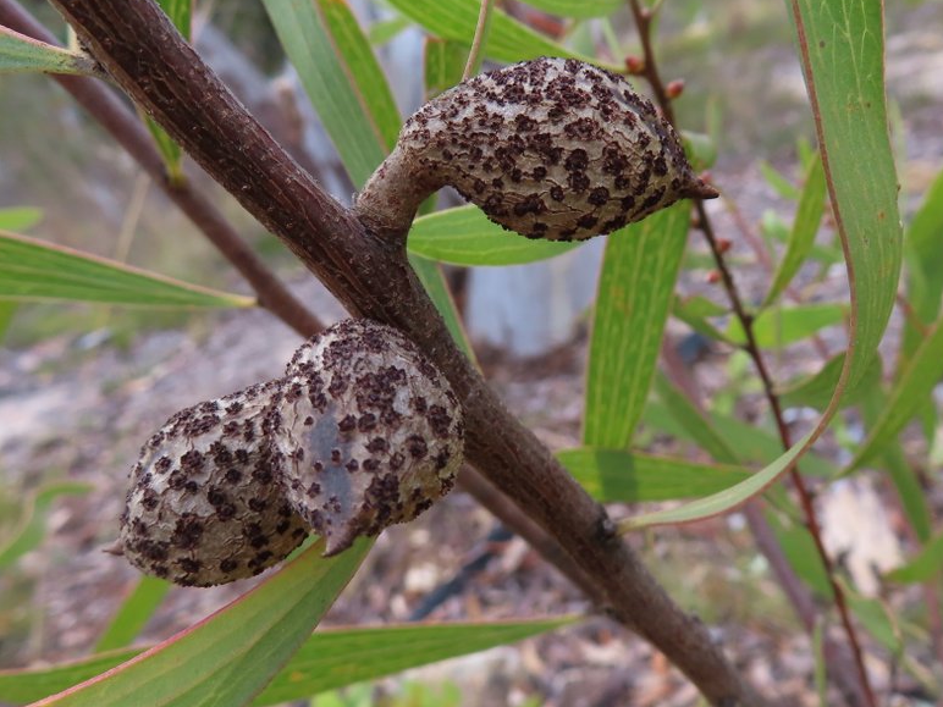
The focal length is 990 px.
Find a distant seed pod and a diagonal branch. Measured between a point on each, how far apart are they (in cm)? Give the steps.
Distant seed pod: pixel (536, 153), depth ≈ 8.4 cm
Diagonal branch: pixel (298, 209), depth ≈ 9.0 cm
Gap in the image plane ≈ 2.2 cm
Depth gap = 9.0 − 8.4 = 0.6 cm
Distance = √(gap in the image plane² + depth gap²) = √(2.2² + 0.6²) = 2.3 cm
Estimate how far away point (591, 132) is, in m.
0.083
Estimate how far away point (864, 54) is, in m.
0.082
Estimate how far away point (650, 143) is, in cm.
8.5
